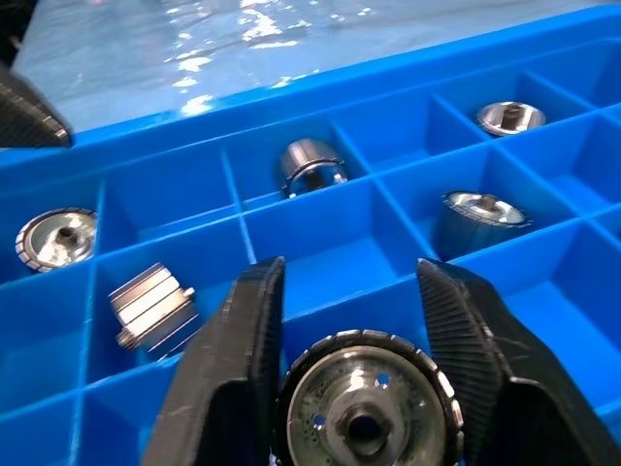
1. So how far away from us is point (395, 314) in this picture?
129 mm
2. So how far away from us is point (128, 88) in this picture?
327 mm
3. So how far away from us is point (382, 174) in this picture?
156 mm
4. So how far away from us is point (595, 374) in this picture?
134 mm
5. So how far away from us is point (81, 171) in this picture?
157 mm
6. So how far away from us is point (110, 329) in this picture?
135 mm
